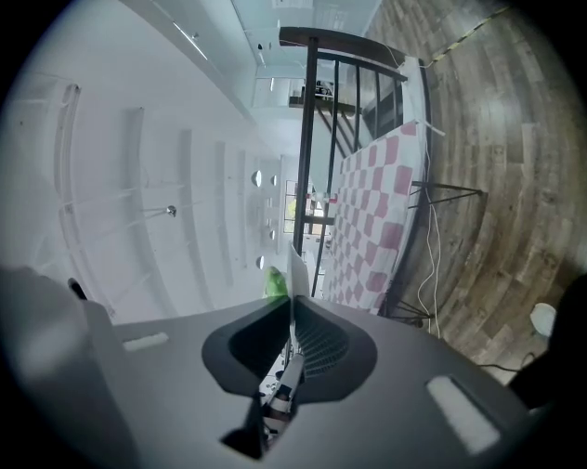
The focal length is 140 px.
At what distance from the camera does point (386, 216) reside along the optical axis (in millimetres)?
401

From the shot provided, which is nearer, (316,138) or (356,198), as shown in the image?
(356,198)

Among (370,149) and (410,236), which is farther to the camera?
(410,236)

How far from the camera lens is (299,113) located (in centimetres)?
283.5

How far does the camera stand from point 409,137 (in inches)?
11.47

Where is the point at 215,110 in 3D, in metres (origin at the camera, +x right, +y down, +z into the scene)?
(-1.462, -2.303, 1.900)

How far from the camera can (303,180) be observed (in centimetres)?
101.5

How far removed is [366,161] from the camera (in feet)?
1.76

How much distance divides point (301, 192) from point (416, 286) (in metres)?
1.25

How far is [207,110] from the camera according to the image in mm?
1843

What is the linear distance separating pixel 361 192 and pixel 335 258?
49.2 cm

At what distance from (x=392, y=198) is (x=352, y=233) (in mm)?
331

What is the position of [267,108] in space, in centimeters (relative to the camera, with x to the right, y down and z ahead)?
(-67.0, -321.8, 283.0)

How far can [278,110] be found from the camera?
284.1 cm

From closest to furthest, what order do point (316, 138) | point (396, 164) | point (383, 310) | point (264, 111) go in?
point (396, 164), point (383, 310), point (316, 138), point (264, 111)

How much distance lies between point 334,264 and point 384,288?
1.581 ft

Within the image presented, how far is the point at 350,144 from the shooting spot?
216.7 centimetres
